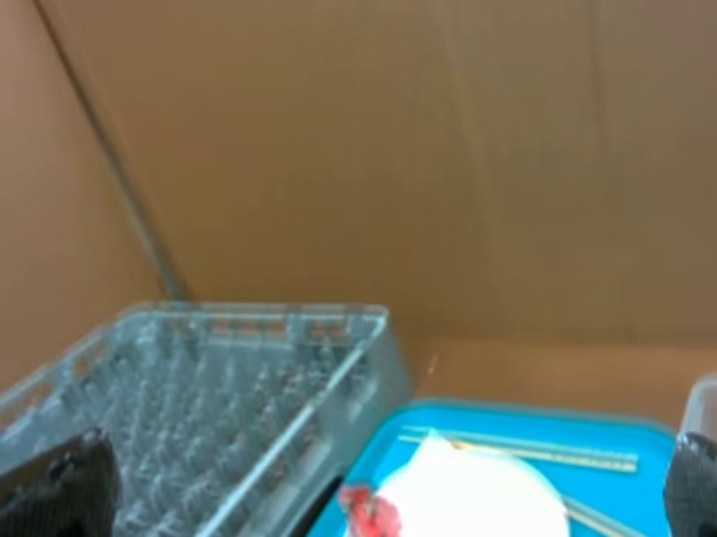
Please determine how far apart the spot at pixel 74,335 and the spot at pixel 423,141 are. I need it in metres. 0.734
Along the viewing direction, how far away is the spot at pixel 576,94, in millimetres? 544
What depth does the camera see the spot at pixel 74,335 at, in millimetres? 1032
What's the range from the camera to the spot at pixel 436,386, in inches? 27.0
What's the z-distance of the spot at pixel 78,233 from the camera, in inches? 40.9
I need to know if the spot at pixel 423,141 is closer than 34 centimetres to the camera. no
